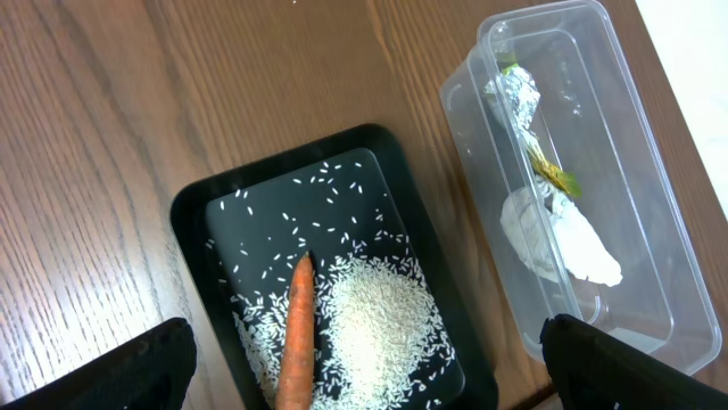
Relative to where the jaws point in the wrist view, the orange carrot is 17.4 cm down.
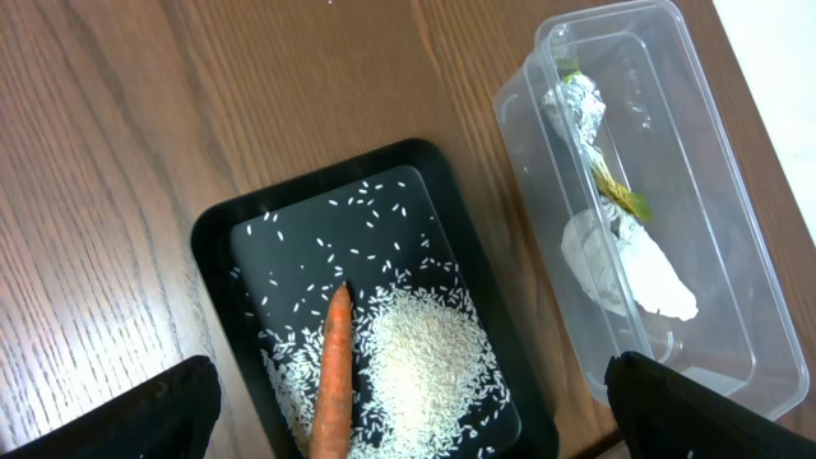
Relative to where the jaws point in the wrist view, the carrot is 18.1 cm down.
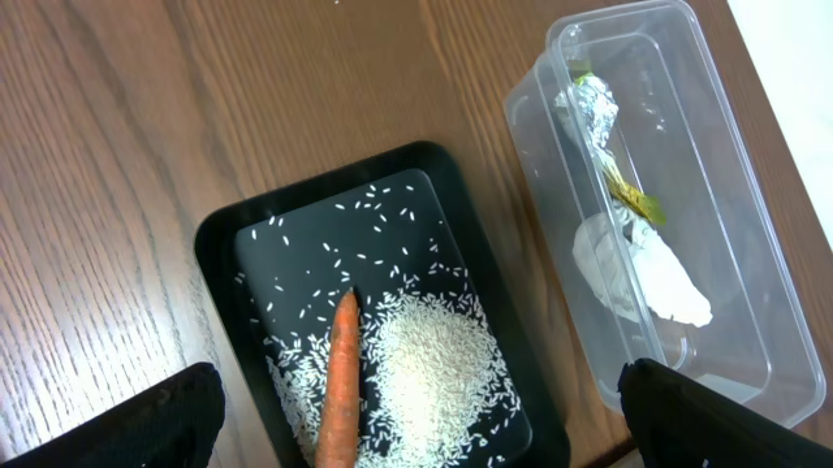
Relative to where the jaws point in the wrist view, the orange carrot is 16.2 cm down.
